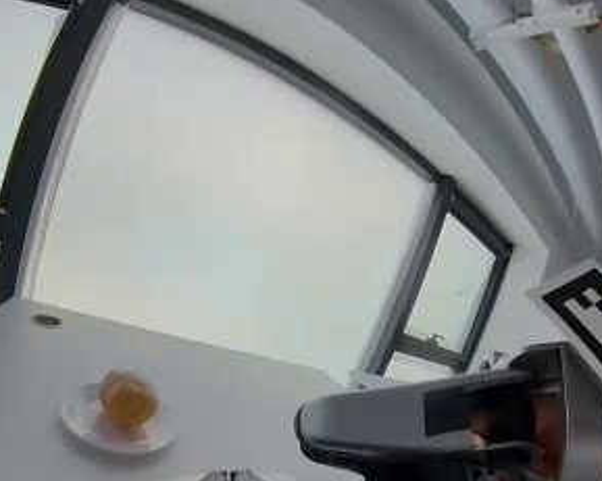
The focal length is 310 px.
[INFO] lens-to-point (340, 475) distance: 15 inches
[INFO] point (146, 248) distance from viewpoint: 39 inches
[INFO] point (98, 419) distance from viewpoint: 11 inches
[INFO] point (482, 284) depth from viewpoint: 81 inches
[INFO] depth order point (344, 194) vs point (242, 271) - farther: Point (344, 194)
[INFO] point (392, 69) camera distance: 42 inches
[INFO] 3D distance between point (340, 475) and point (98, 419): 13 inches
